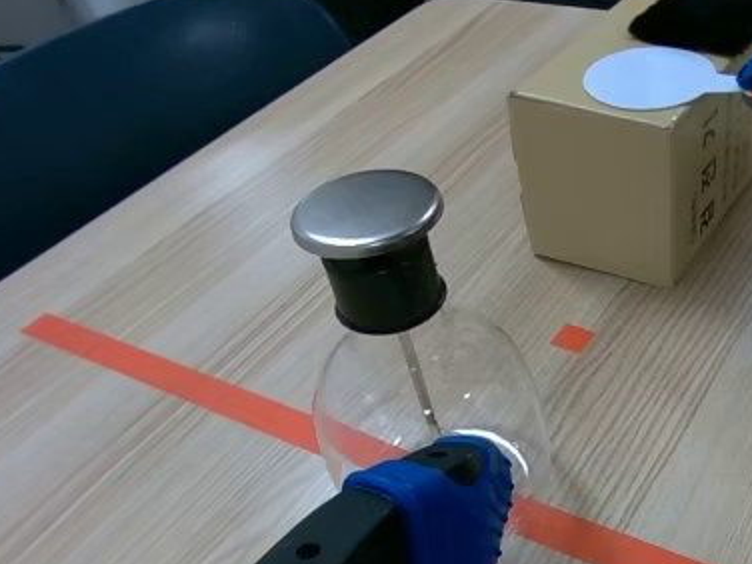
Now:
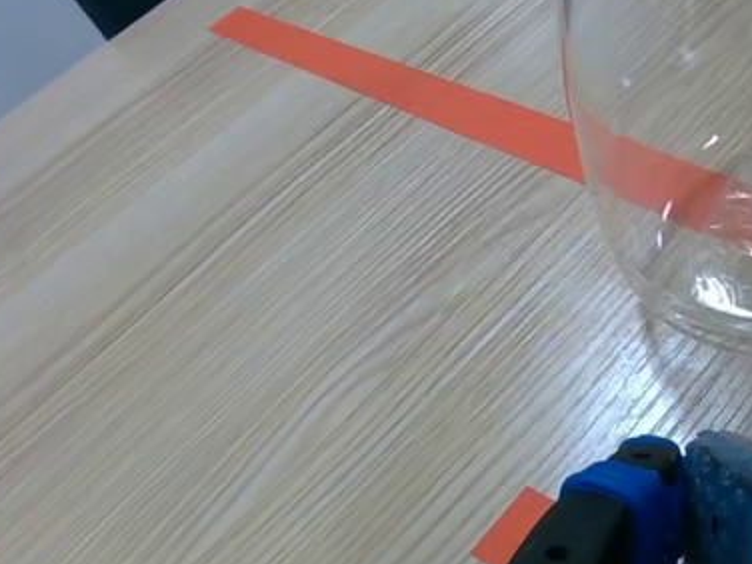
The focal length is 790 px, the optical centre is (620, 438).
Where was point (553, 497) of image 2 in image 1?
out of view
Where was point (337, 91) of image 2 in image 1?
[145, 388]
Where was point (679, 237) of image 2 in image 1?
hidden
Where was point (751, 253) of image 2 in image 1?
hidden
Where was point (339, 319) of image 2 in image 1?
[172, 554]
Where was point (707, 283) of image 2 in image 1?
hidden
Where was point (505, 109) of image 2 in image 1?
[274, 406]
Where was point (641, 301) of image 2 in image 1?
hidden
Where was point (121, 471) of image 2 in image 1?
out of view
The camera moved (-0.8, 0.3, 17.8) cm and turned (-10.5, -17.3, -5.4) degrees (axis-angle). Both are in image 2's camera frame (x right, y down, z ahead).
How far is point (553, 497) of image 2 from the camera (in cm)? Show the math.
In image 1: out of view, so can't triangulate
Depth ≈ 17.5 cm
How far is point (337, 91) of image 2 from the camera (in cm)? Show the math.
In image 1: (145, 388)
Lens distortion: small
With the camera's turn undone = (145, 388) rotated by (10.5, 17.3, 5.4) degrees = (430, 223)
Disparity in y = 223 - 91 = 132 px
Pixels from centre = 223 - 438 = -215 px
Depth = (focal length * move down - pixels from centre * move ahead) / disparity = (790 * 0.3 - (-215) * 17.8) / 132 = (237 - (-3827)) / 132 = 4064 / 132 = 30.8 cm
